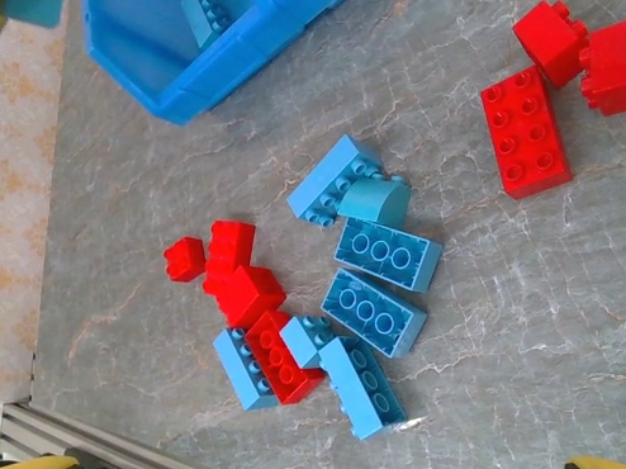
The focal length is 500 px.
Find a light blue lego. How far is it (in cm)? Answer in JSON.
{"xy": [379, 316], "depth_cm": 30.9}
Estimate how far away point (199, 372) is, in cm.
44.8
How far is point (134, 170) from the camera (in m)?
0.545
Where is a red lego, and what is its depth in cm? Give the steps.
Position in the image: (529, 147)
Edge pixels: (507, 79), (540, 191)
Apparent size = √((540 - 507)² + (191 - 79)²) = 117 px
Actual size ≈ 6.5 cm
Distance = focal length × actual size / apparent size = 500 × 6.5 / 117 = 27.8 cm
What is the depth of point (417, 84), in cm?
33.2
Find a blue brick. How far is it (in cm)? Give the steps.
Position in the image: (252, 388)
Edge pixels: (224, 330), (262, 407)
Apparent size = √((262 - 224)² + (407 - 330)²) = 86 px
Actual size ≈ 6.6 cm
Distance = focal length × actual size / apparent size = 500 × 6.6 / 86 = 38.4 cm
